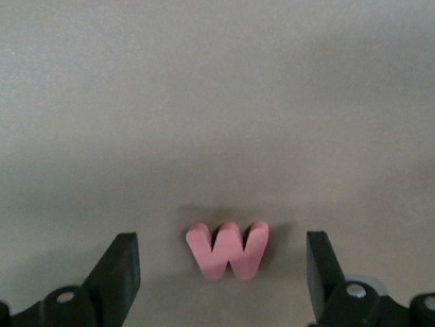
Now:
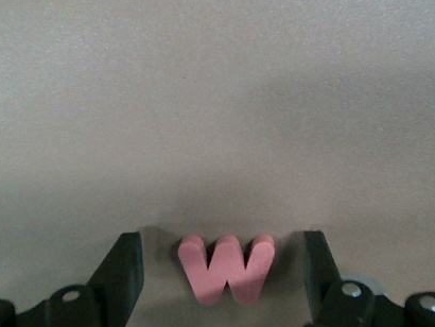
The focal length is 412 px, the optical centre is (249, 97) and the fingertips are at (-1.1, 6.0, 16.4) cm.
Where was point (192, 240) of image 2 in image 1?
[197, 225]
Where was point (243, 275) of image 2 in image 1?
[242, 256]
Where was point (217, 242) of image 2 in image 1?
[220, 228]
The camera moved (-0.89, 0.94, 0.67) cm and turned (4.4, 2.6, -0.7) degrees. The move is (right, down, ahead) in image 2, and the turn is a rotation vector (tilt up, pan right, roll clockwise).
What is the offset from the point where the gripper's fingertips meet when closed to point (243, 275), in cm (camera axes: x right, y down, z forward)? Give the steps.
Same point in image 1: (242, 256)
Lens distortion: small
Without the rotation = (242, 256) rotated by (-4.4, -2.6, 0.7) degrees = (220, 294)
Parallax in x = 220 − 243 = -23 px
Pixels from centre = 220 − 249 = -29 px
Depth = (focal length × move right − pixels from centre × move ahead) ÷ parallax = (412 × (-0.89) − (-29) × 0.67) ÷ (-23) = (-366.68 − (-19.43)) ÷ (-23) = -347.25 ÷ (-23) = 15.1 cm
Right of the camera = (x − centre x) × depth ÷ focal length = (243 − 249) × 15.1 ÷ 412 = -0.2 cm
Down from the camera = (y − centre y) × depth ÷ focal length = (275 − 97) × 15.1 ÷ 412 = 6.5 cm
From the fingertips = (right, down, depth) − fingertips = (-0.2, 6.5, 15.1) − (-1.1, 6.0, 16.4) = (0.9, 0.5, -1.3) cm
Between the fingers? yes
